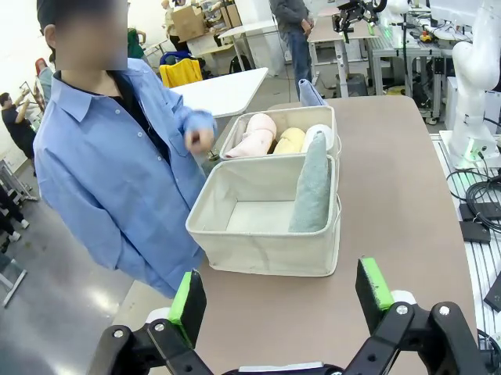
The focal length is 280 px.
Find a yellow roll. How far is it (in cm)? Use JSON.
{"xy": [291, 141], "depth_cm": 76.9}
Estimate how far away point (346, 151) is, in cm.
80.0
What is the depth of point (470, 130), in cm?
73.8
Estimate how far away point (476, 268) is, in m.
0.548
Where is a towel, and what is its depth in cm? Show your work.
Pixel: (310, 214)
Edge pixels: (298, 180), (329, 186)
Size in pixels = sqrt((329 - 298)**2 + (186 - 180)**2) = 32 px
Actual size ~ 6.2 cm
Depth = focal length * actual size / size in pixels = 280 * 6.2 / 32 = 54.2 cm
